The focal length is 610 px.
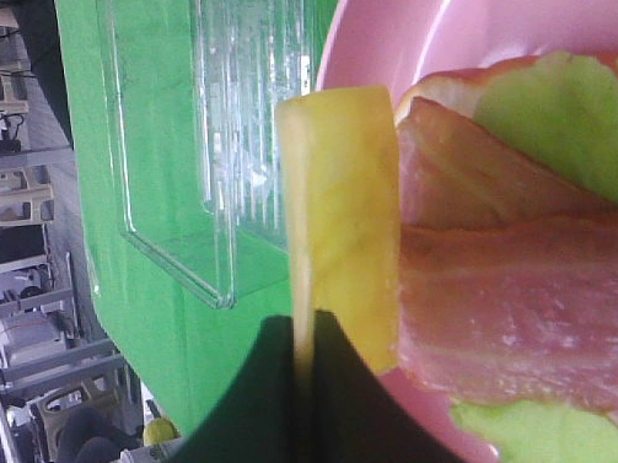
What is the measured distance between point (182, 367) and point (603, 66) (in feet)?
1.267

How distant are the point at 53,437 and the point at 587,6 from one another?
3568 mm

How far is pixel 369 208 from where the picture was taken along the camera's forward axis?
134 millimetres

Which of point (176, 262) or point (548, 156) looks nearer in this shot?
point (548, 156)

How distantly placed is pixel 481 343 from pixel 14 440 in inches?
100.36

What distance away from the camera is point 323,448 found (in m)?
0.084

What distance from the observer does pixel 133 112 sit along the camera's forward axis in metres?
0.425

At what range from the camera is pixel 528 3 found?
0.156 meters

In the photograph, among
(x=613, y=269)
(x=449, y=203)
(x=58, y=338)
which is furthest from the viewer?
(x=58, y=338)

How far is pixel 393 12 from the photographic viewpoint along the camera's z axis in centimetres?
17.6

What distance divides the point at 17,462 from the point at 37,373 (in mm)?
1091

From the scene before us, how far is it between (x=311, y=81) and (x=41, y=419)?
3585 millimetres

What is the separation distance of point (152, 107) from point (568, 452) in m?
0.325

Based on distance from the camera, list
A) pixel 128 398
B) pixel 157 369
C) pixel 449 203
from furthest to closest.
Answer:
1. pixel 128 398
2. pixel 157 369
3. pixel 449 203

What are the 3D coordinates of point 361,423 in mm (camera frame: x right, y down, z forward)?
(7, 24, 80)

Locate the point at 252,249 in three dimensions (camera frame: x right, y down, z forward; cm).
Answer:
(-2.6, 0.9, 28.7)

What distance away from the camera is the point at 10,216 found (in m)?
3.812

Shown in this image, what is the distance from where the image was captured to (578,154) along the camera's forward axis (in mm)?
129

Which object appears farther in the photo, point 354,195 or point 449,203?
point 449,203

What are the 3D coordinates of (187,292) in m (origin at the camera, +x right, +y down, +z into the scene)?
(-0.083, 0.042, 0.417)

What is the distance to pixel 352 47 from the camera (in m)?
0.183

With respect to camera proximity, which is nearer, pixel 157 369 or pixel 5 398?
pixel 157 369

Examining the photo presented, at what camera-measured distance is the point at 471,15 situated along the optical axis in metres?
0.169
